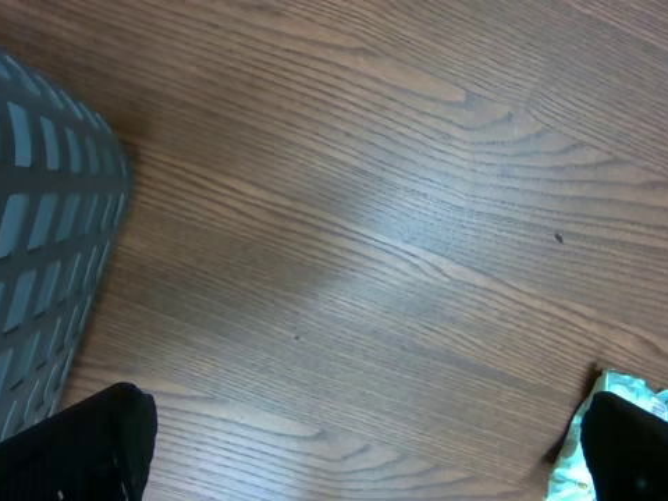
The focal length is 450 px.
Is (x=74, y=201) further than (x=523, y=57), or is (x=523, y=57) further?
(x=523, y=57)

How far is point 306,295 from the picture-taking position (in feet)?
1.137

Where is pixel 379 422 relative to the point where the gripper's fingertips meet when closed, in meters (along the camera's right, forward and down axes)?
(0.031, 0.266, 0.104)

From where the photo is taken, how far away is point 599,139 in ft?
1.109

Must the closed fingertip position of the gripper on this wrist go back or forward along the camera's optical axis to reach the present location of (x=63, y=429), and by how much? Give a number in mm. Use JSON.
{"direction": "back", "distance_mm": 20}

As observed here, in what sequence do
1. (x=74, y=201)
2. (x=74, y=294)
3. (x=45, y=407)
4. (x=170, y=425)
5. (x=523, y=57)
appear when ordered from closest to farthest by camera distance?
(x=74, y=201)
(x=74, y=294)
(x=45, y=407)
(x=523, y=57)
(x=170, y=425)

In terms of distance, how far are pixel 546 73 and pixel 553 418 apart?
0.914ft

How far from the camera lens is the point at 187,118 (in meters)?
0.329

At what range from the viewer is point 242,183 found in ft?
1.101

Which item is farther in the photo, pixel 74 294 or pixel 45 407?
pixel 45 407

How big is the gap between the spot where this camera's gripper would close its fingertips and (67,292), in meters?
0.224

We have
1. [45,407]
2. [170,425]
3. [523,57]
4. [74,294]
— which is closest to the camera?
[74,294]

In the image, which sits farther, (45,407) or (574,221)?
(574,221)

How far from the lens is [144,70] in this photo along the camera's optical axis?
32.5 centimetres

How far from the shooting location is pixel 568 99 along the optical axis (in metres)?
0.334

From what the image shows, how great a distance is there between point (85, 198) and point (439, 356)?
0.265m

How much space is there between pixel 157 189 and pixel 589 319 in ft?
1.151

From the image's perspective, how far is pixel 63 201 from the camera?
208 millimetres

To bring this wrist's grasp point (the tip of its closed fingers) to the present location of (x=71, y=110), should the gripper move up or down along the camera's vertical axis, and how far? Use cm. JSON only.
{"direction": "up", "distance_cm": 10.1}

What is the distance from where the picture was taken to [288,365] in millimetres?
353

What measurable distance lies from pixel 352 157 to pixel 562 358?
236mm

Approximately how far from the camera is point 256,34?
32.3cm

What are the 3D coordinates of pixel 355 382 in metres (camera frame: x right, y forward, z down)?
(0.018, 0.356, 0.104)

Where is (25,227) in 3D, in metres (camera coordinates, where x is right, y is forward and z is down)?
(-0.120, 0.183, -0.009)

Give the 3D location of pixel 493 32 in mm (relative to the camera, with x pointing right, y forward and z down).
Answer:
(119, 327, -162)

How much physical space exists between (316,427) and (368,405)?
0.045 metres

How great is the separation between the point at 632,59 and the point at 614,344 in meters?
0.228
